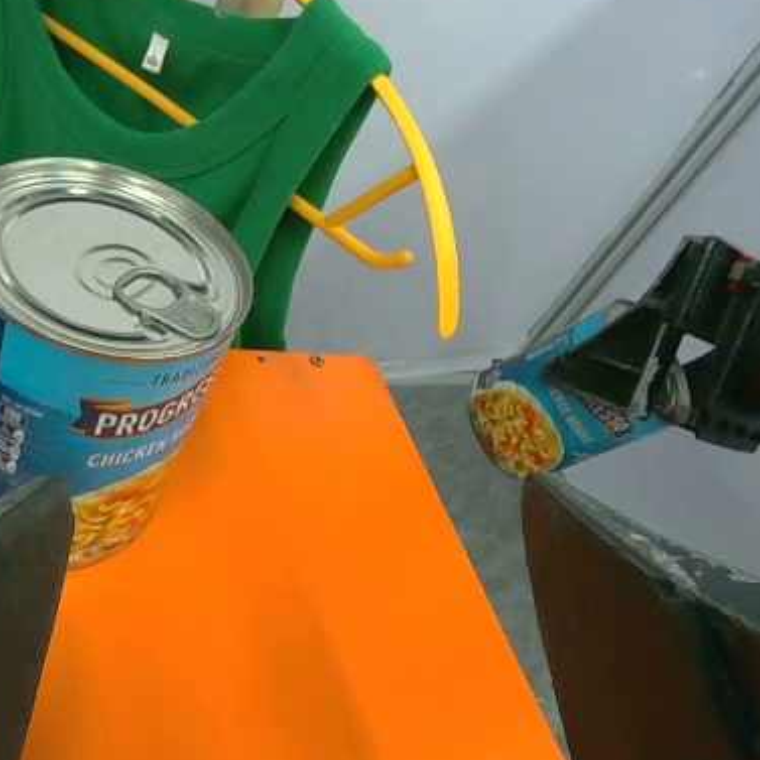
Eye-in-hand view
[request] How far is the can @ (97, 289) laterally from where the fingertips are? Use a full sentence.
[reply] The sideways correction needed to align the end effector with the can @ (97, 289) is 54 mm left.
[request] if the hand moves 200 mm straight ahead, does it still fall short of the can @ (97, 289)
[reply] No
